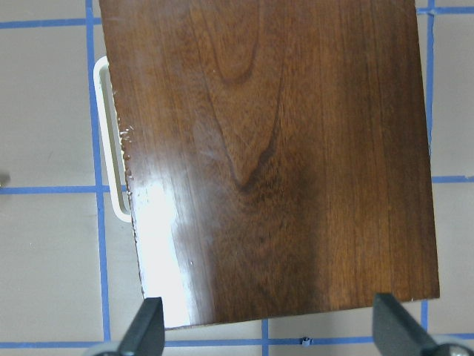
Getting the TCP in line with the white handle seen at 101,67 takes 6.0 in to the left and 5.8 in up.
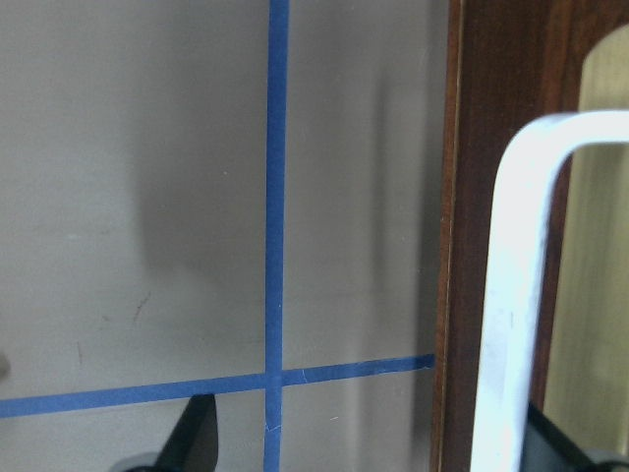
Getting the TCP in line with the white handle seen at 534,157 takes 1.8 in to the right and 3.3 in up.
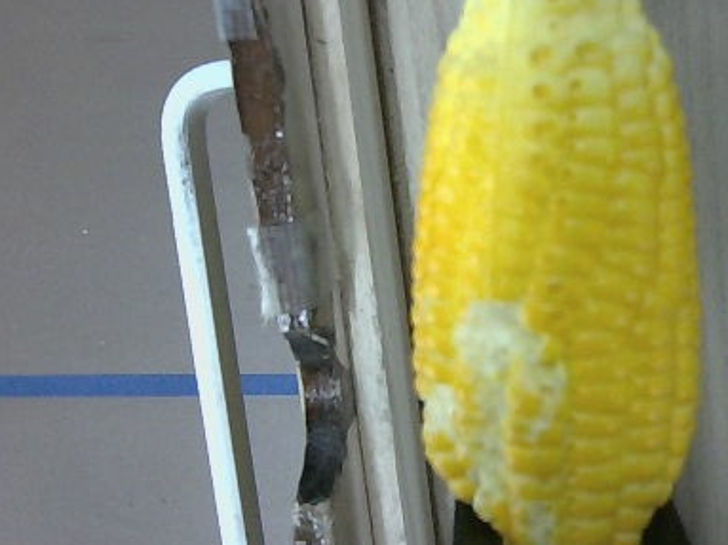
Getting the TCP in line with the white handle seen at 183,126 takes 3.7 in to the left and 2.8 in up.
